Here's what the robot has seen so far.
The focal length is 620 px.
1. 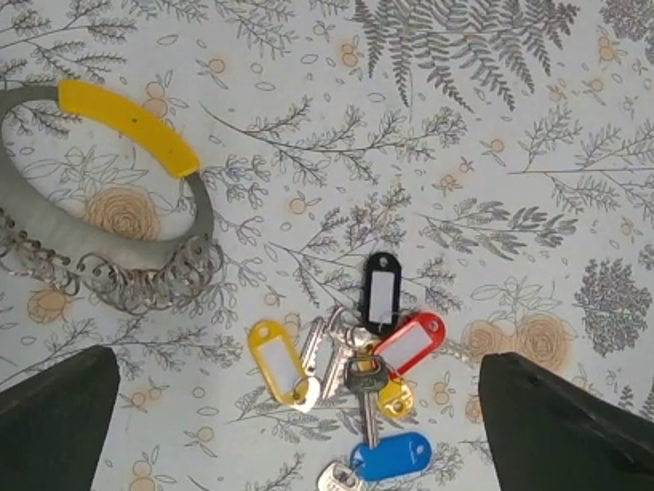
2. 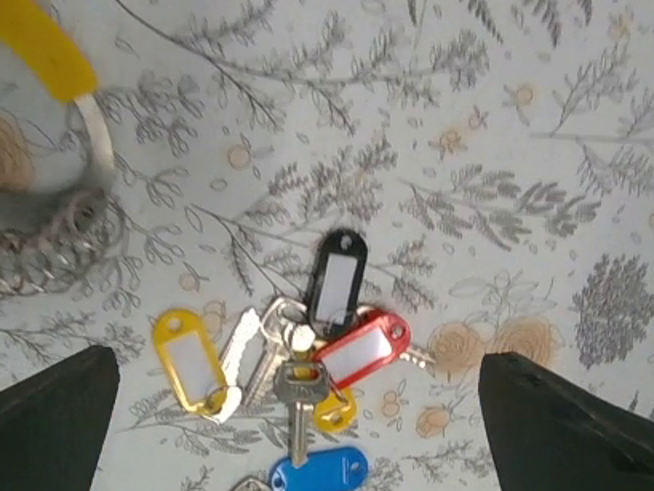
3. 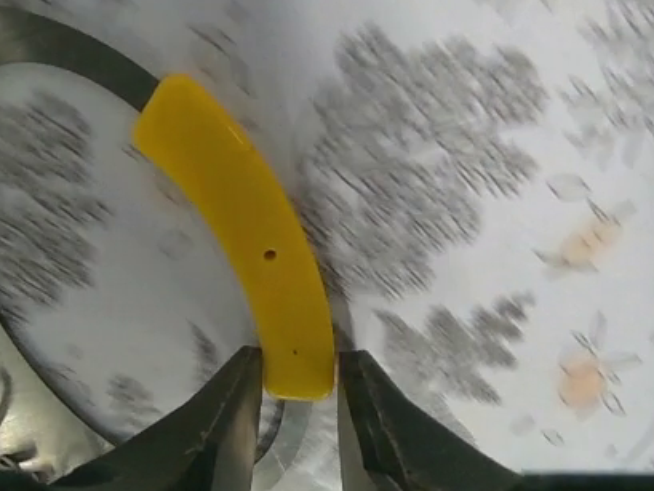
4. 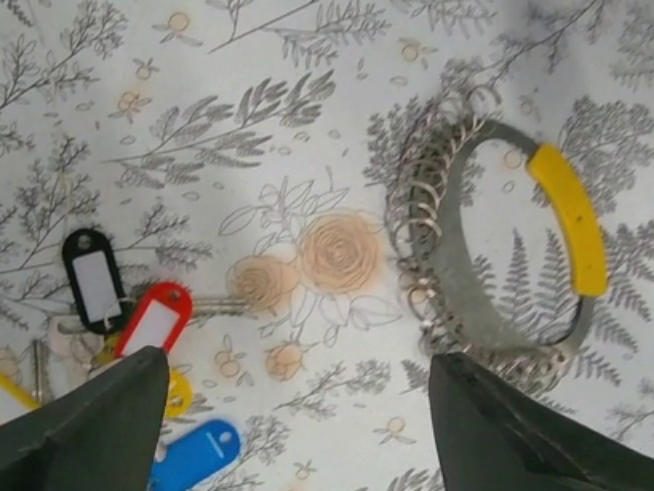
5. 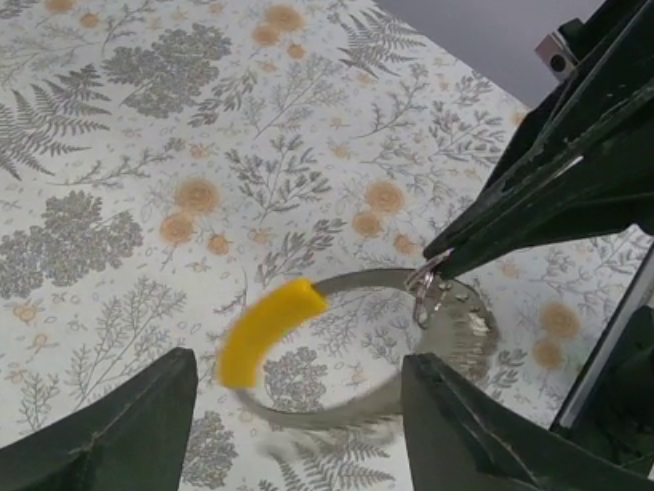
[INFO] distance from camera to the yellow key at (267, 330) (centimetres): 19.0
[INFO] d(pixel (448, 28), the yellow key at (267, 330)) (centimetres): 70.6
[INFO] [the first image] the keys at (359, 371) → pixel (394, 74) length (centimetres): 17.7
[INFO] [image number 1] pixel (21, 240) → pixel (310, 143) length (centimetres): 16.3
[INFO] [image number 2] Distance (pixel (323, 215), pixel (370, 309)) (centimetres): 4.9
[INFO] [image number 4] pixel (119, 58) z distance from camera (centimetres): 27.8
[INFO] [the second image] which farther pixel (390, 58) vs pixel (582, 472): pixel (390, 58)
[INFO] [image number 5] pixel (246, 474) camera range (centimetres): 44.4
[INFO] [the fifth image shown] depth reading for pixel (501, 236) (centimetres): 17.4
